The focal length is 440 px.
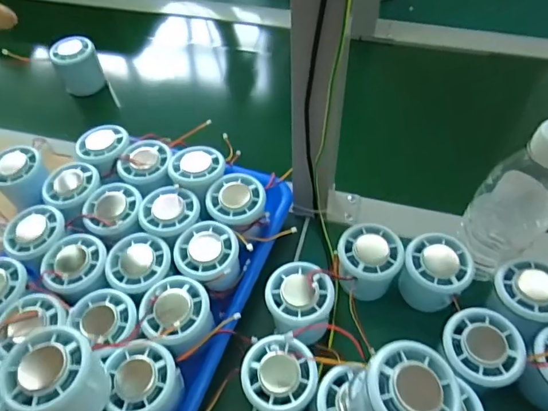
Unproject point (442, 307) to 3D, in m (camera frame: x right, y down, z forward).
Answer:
(0.152, 0.092, 0.393)

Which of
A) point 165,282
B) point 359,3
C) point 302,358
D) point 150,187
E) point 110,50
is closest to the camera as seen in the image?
point 302,358

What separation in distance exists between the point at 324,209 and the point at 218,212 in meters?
0.12

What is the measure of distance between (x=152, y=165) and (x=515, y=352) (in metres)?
0.36

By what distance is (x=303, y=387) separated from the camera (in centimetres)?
32.6

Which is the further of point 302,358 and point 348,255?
point 348,255

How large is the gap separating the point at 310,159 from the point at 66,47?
0.39 meters

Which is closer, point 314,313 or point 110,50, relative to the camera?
point 314,313

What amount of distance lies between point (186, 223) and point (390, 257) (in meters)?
0.19

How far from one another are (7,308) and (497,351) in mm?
391

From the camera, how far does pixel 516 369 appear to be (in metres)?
0.32

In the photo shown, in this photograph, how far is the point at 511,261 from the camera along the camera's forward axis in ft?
1.22

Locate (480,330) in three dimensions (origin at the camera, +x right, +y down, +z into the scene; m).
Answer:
(0.158, 0.096, 0.335)

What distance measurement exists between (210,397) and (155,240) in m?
0.14

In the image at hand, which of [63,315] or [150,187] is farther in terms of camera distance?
[150,187]

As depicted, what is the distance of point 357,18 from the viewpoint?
0.65 m

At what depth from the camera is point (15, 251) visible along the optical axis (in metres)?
0.40

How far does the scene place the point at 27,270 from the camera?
0.39m

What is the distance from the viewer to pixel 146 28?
1.01m

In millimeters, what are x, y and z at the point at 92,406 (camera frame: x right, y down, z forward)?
(-130, 144, 311)

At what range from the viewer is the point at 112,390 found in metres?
0.32

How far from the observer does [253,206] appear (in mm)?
416

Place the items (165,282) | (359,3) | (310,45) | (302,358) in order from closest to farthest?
(310,45), (302,358), (165,282), (359,3)
